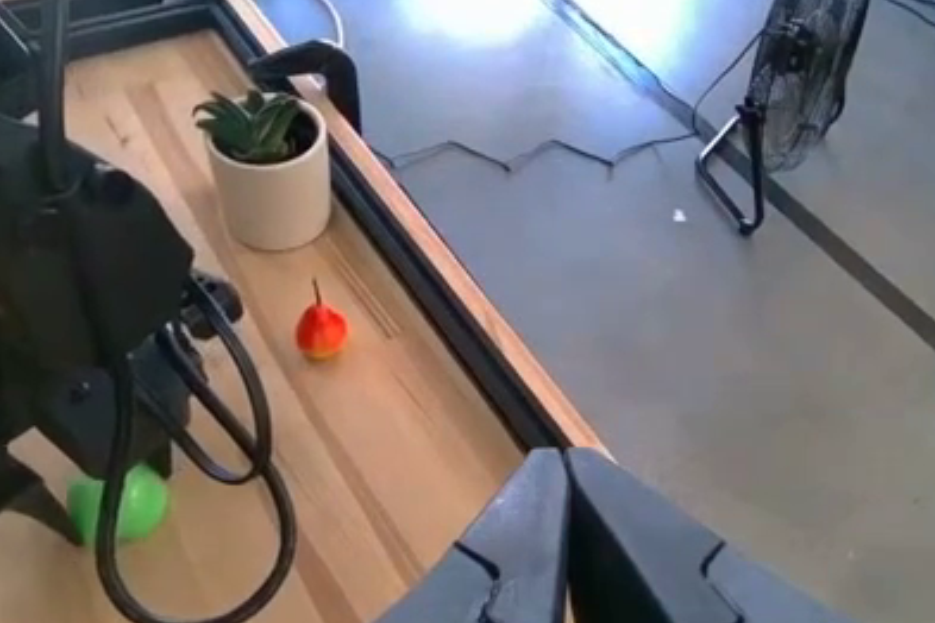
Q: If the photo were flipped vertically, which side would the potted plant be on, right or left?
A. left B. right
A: A.
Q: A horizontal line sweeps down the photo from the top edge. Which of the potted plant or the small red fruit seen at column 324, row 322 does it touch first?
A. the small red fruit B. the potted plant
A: B.
